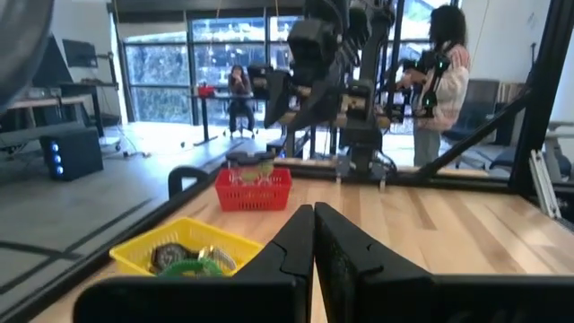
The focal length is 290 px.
Of the spot at pixel x=152, y=299 and the spot at pixel x=221, y=17, which one is farther from the camera? Return JSON.
Answer: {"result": "spot at pixel x=221, y=17"}
The spot at pixel x=337, y=14 — depth? Answer in meters. Return JSON.
Answer: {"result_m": 0.38}
What is the true 3D distance from the spot at pixel x=221, y=17 to the spot at pixel x=207, y=63? Answer in meters. Return JSON.
Answer: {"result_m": 0.73}
Camera distance of the spot at pixel x=244, y=85? Answer in meters. Return JSON.
Answer: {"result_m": 4.32}
From where the camera stands, is the spot at pixel x=272, y=34 or the spot at pixel x=31, y=262 closer? Return JSON.
Answer: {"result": "spot at pixel x=31, y=262"}
What's the depth to the spot at pixel x=207, y=63? Answer in meters. Return JSON.
Answer: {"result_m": 4.72}
